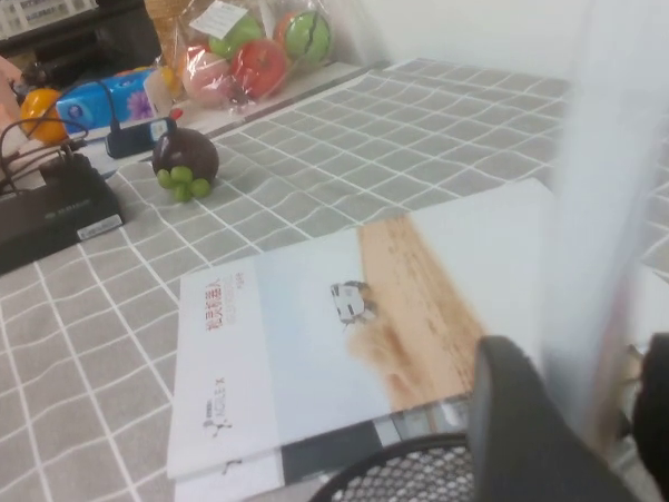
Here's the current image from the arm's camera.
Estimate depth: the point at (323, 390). Roughly 367 millimeters from the viewpoint.
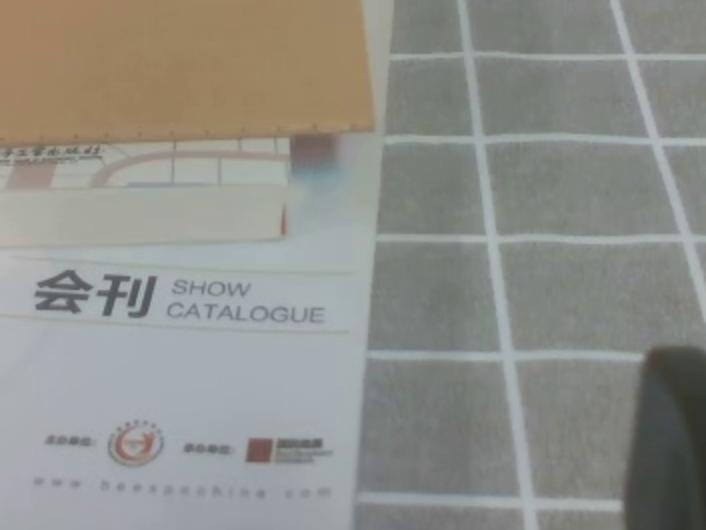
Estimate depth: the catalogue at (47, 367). Roughly 269 millimeters from the viewpoint.
